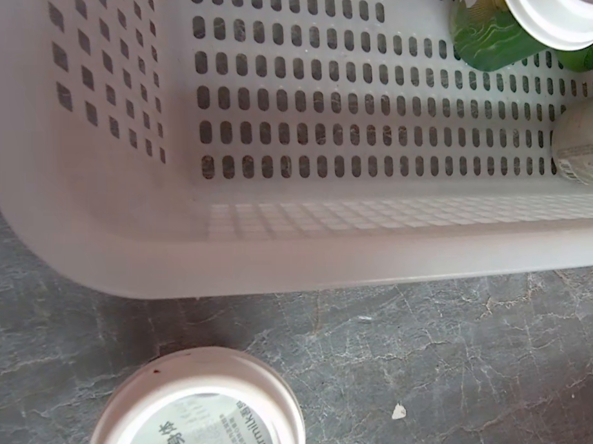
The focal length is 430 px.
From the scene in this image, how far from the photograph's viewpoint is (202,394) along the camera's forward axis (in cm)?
15.0

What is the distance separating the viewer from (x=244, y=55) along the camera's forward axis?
9.27 inches

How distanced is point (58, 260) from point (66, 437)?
132 mm

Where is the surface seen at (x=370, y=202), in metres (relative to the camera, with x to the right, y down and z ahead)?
(0.041, -0.009, 0.231)

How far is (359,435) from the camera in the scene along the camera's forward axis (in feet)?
0.76

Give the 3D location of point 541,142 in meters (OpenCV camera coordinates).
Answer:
(0.158, -0.048, 0.263)

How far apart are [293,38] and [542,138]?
0.534ft

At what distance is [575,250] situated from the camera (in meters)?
0.14

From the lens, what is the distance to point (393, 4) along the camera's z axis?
0.25 metres

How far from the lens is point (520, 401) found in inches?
9.81

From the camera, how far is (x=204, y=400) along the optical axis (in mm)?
153

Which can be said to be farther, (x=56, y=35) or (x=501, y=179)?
(x=501, y=179)

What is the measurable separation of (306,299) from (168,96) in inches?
4.45

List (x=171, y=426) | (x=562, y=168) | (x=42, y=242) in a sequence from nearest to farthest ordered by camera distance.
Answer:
(x=42, y=242) < (x=171, y=426) < (x=562, y=168)

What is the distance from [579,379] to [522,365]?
4.8cm

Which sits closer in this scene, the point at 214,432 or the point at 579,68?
the point at 214,432

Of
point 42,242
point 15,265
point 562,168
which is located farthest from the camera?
point 562,168

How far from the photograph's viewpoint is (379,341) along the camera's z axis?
23.9 centimetres

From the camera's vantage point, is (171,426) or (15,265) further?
(15,265)

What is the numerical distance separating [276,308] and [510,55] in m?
0.18

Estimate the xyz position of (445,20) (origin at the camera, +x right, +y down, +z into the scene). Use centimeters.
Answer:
(8.9, -11.0, 25.6)

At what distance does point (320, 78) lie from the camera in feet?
0.80

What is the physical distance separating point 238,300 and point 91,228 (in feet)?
0.38
